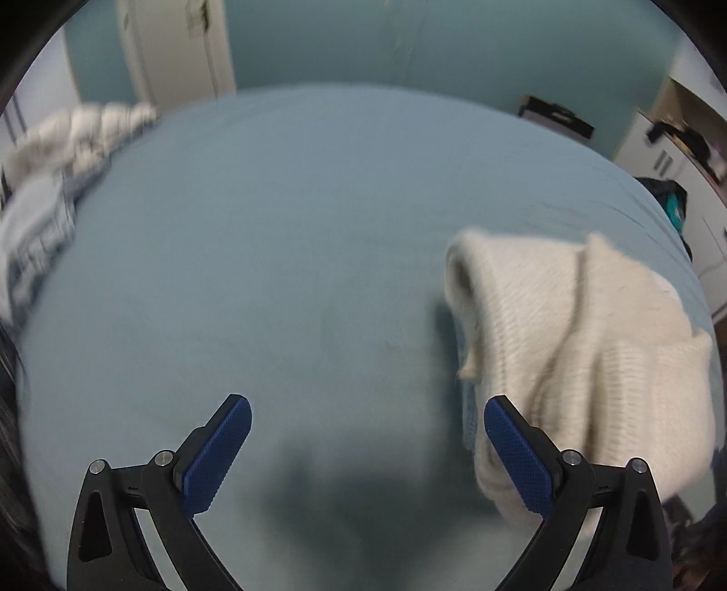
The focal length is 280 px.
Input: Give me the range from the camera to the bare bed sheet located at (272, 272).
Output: 207 mm.
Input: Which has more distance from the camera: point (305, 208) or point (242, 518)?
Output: Point (305, 208).
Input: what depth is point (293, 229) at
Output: 229 mm.
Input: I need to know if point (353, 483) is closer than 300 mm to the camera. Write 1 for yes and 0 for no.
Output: 1
